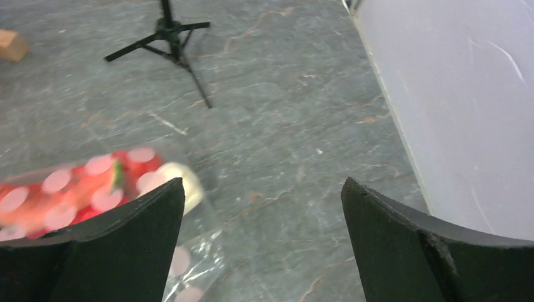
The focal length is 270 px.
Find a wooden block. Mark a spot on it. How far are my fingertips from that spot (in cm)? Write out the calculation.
Where the fingertips would meet: pixel (262, 182), depth ≈ 15.0 cm
Wooden block: pixel (14, 45), depth ≈ 39.4 cm
Ahead = object depth - fingertip depth = 39.4 - 15.0 = 24.4 cm
Right of the fingertips ≈ -36.5 cm
Down from the fingertips ≈ -17.2 cm
Distance = √(ahead² + right² + down²) = √(24.4² + (-36.5)² + (-17.2)²) = 47.2 cm
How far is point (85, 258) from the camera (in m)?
0.067
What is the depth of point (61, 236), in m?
0.071
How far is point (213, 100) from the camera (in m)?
0.428
